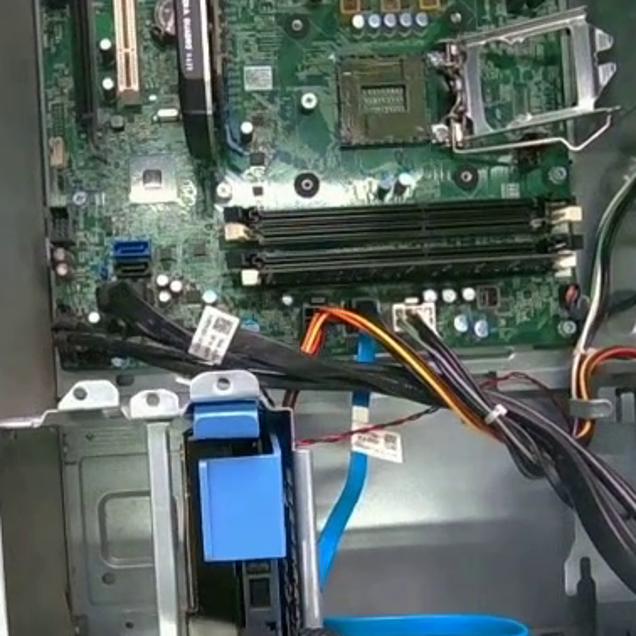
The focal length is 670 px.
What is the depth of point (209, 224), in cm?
30.9
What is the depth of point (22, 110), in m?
0.274
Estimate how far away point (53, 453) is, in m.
0.306
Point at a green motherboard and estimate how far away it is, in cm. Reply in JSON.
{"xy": [281, 222], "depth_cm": 30.4}
